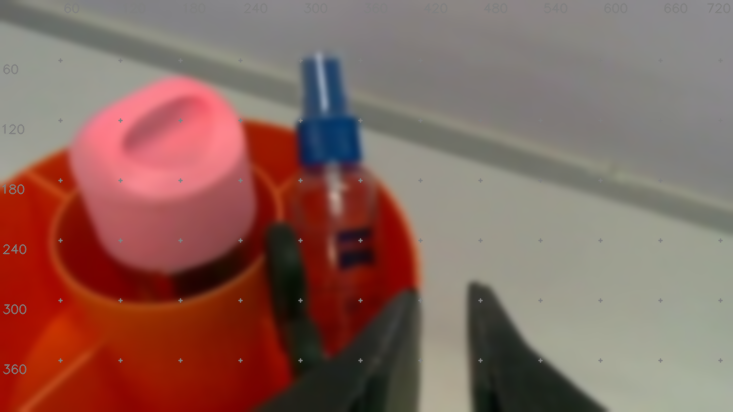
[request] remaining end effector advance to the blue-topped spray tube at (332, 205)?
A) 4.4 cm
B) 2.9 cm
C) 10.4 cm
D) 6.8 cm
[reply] D
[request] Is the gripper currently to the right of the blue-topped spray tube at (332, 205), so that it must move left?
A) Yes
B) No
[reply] A
